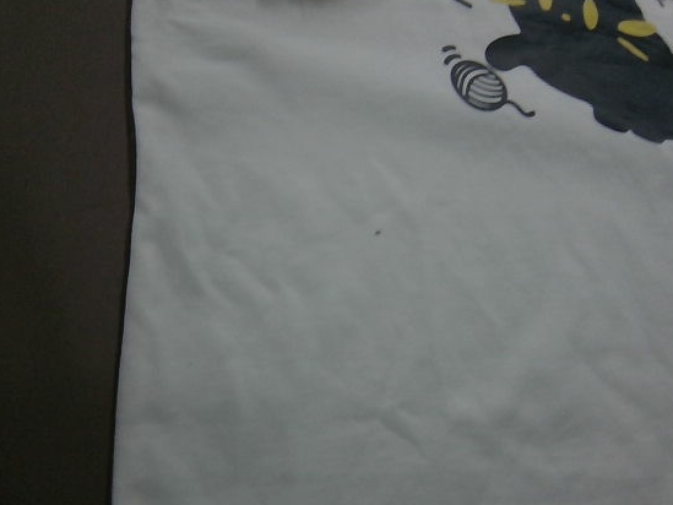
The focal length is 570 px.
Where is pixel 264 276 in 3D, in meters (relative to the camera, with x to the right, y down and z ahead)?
(-0.028, 0.009, 0.223)

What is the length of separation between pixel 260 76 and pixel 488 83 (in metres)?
0.114

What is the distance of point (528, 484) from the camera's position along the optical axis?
0.772ft

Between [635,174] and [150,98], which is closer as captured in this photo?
[150,98]

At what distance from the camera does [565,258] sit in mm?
271

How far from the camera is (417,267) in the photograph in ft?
0.802

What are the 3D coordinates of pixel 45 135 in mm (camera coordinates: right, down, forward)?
(-107, -43, 211)

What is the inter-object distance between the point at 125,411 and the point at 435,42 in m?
0.213

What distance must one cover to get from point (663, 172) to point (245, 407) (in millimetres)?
252

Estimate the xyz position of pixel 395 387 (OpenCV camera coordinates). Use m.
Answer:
(0.024, 0.055, 0.228)

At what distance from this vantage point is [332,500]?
0.210 meters

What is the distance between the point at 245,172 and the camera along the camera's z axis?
0.231 meters

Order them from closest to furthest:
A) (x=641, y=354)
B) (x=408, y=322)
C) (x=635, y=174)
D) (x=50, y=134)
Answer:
(x=50, y=134), (x=408, y=322), (x=641, y=354), (x=635, y=174)

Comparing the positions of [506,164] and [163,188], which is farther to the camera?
[506,164]

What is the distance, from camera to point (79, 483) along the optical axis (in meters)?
0.187

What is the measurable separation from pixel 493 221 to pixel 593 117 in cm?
9.3

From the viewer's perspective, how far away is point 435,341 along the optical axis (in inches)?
9.40

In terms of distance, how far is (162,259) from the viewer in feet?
0.695

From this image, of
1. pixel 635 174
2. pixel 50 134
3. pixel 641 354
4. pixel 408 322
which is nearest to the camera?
pixel 50 134

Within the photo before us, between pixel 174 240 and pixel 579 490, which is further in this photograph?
pixel 579 490

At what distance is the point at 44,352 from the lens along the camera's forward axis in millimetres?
193

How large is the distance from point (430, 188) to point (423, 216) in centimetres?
1.4

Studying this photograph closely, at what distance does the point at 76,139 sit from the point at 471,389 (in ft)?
0.607
